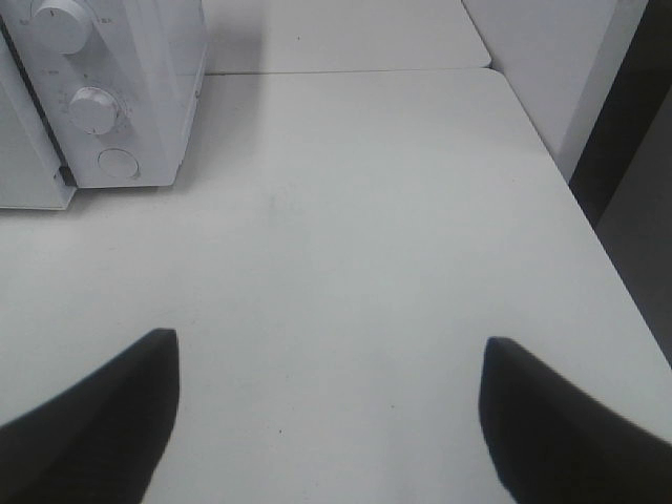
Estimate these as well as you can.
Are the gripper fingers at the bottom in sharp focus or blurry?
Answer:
Blurry
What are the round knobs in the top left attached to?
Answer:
The round knobs are attached to the front of a grey, box-like object.
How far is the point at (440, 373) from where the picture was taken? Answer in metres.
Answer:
Close to 0.390m.
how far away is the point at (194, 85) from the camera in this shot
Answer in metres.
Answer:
Around 0.621m.
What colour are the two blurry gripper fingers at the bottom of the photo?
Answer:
The two gripper fingers are black.
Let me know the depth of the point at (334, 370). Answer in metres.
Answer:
Around 0.393m.
